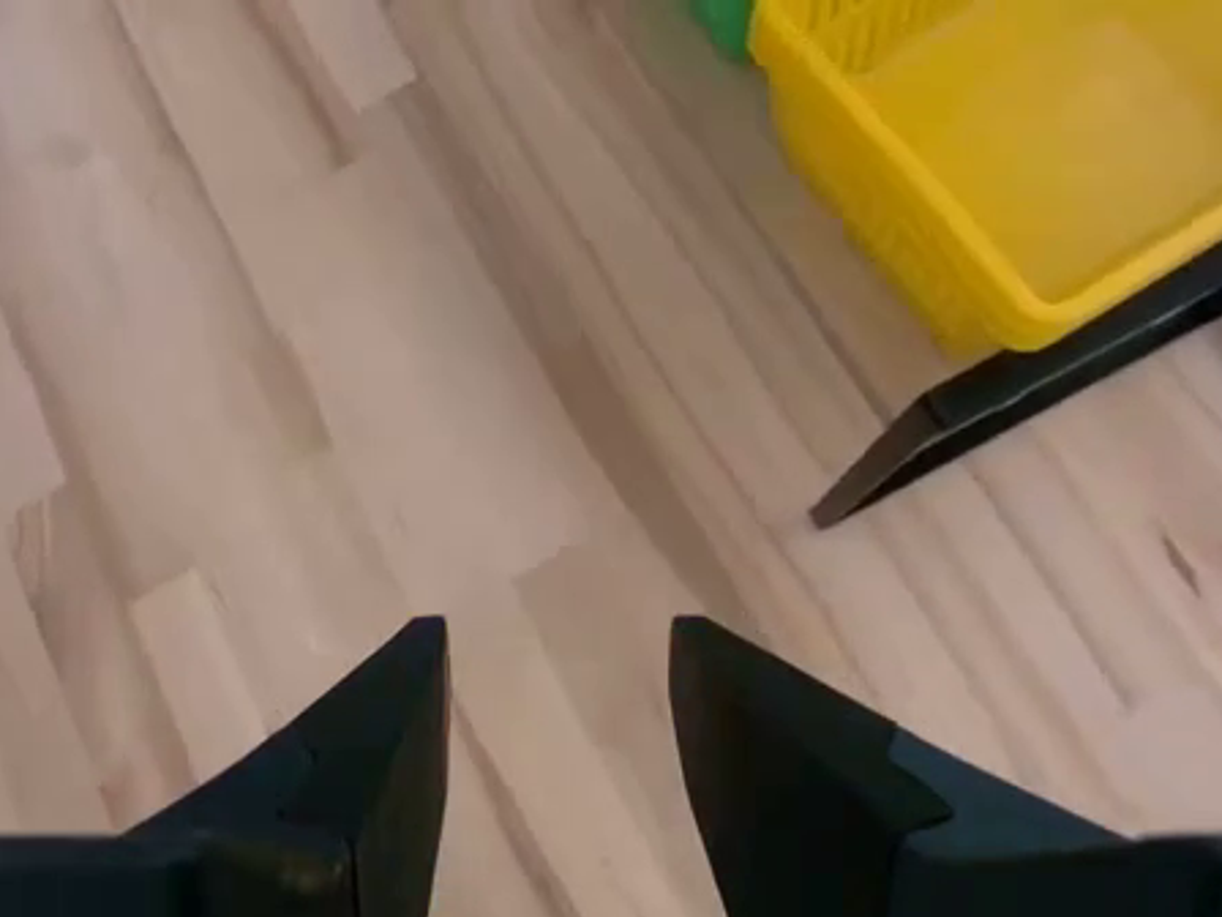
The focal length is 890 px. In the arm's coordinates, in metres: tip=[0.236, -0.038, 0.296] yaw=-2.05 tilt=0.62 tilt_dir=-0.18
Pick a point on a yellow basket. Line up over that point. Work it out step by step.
Yellow basket: pixel (1043, 140)
Where the gripper would land: (647, 691)
Error right in the image ≈ 0.131 m
Error up in the image ≈ 0.162 m
Image right, in the arm's axes = (cos(yaw), sin(yaw)) = (cos(-2.05), sin(-2.05)) = (-0.461, -0.887)
Image up, in the arm's axes = (-sin(yaw), cos(yaw)) = (0.887, -0.461)
Move = error right × image right + error up × image up = 0.131 × (-0.461, -0.887) + 0.162 × (0.887, -0.461) = (0.083, -0.191) m
Goal = tip + move = (0.236, -0.038) + (0.083, -0.191) = (0.319, -0.229) m
Length of the move = √(0.083² + (-0.191)²) = 0.208 m
Lined up already (within 0.02 m)? 0.208 ≥ 0.02, so no
